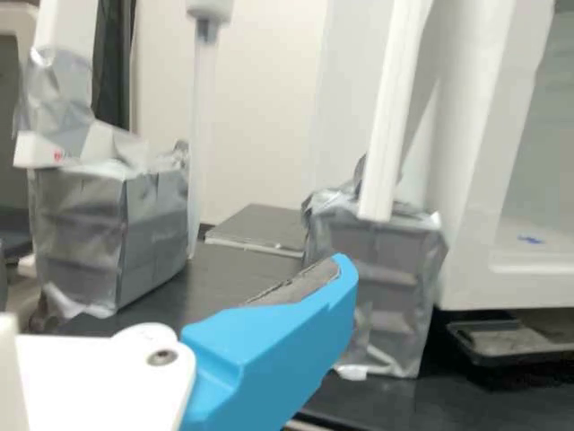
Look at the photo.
Seen from the camera, the surface at <375, 212> lies at a depth of 24.9 cm.
In this photo, of the surface at <170, 73> and the surface at <363, 303>, the one closer to the camera is the surface at <363, 303>.
From where the picture was taken, the surface at <204, 127> is about 29.0 cm away.
Along the camera's viewing axis, the surface at <403, 261> is 26.0 cm out.
